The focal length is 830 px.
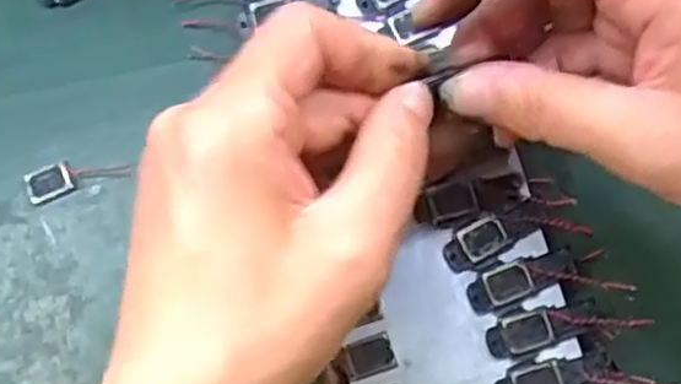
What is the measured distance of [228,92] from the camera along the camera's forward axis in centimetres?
20.9

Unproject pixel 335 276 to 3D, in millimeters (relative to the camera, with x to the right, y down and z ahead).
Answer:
(-1, 21, 208)

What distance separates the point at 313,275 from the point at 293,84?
0.051 m

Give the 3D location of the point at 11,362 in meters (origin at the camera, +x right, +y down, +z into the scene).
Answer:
(-0.122, 0.063, 0.316)

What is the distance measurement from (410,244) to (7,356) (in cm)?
15.6

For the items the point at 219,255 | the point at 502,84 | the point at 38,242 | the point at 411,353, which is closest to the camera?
the point at 219,255

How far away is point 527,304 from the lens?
0.970 feet

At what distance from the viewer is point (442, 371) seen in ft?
0.965

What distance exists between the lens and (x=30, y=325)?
0.319 metres

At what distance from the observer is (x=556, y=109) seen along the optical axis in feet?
0.760

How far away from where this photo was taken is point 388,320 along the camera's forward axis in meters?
0.297

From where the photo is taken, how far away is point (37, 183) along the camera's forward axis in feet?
1.065

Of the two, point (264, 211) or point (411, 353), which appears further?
point (411, 353)

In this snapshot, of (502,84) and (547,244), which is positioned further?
(547,244)

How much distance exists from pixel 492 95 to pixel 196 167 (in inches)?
3.51

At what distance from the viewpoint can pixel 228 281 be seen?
20.4 centimetres

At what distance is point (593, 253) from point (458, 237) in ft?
0.179

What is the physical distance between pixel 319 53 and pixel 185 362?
0.087 m

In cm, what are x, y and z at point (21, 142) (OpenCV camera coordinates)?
(-12.6, -2.0, 33.2)

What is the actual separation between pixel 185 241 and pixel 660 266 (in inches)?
7.40

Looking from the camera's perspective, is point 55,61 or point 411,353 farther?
point 55,61

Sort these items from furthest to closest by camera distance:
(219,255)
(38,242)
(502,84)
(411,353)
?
(38,242), (411,353), (502,84), (219,255)

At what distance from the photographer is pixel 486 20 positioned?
0.815 feet
